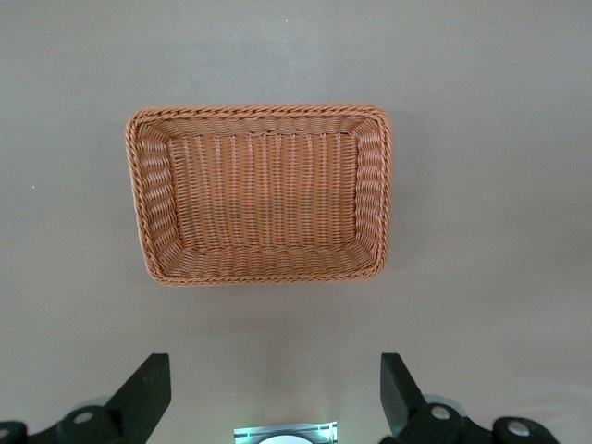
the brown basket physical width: 239 millimetres.
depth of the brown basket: 538 millimetres.
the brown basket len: 340 millimetres.
